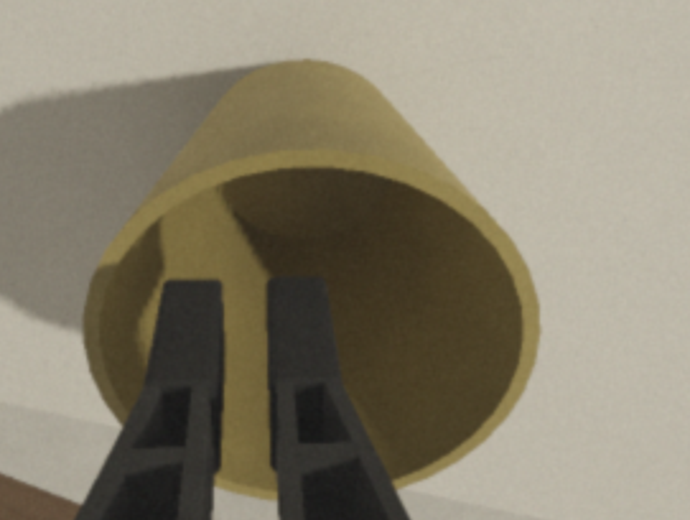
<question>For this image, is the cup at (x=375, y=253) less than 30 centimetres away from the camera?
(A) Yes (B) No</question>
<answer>A</answer>
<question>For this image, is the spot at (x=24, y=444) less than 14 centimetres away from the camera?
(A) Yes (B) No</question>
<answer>B</answer>
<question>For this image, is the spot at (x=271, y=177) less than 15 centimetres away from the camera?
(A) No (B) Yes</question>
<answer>A</answer>
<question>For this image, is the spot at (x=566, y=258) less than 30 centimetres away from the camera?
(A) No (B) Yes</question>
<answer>B</answer>
